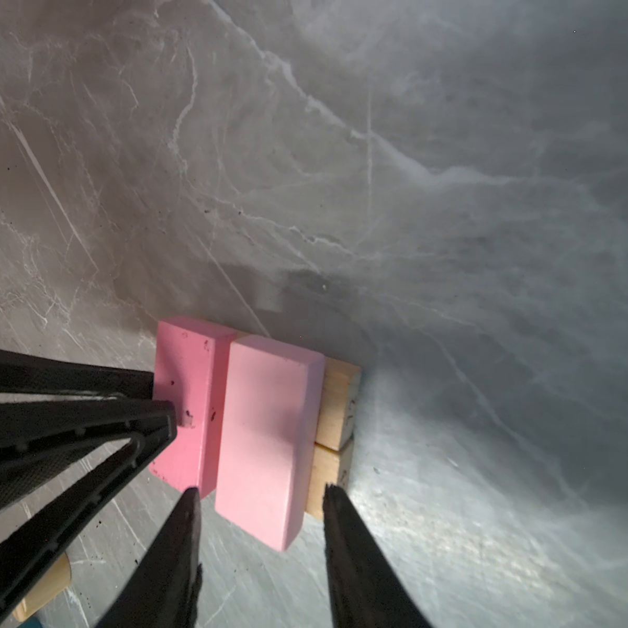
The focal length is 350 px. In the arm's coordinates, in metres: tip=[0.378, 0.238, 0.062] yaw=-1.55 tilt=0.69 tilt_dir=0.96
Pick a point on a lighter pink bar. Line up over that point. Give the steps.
Lighter pink bar: at (262, 424)
Going straight down, the gripper lands at: (291, 474)
Offset right in the picture ≈ -0.010 m
Offset up in the picture ≈ 0.013 m
Picture right, in the arm's axes = (cos(yaw), sin(yaw)) = (cos(-1.55), sin(-1.55)) = (0.021, -1.000)
Picture up, in the arm's axes = (-sin(yaw), cos(yaw)) = (1.000, 0.021)
Move = offset right * picture right + offset up * picture up = -0.010 * (0.021, -1.000) + 0.013 * (1.000, 0.021) = (0.013, 0.010) m
Goal = tip + move = (0.378, 0.238) + (0.013, 0.010) = (0.391, 0.248) m
Distance to move = sqrt(0.013^2 + 0.010^2) = 0.016 m
Lined up to begin with (within 0.02 m)? 0.016 < 0.02, so yes
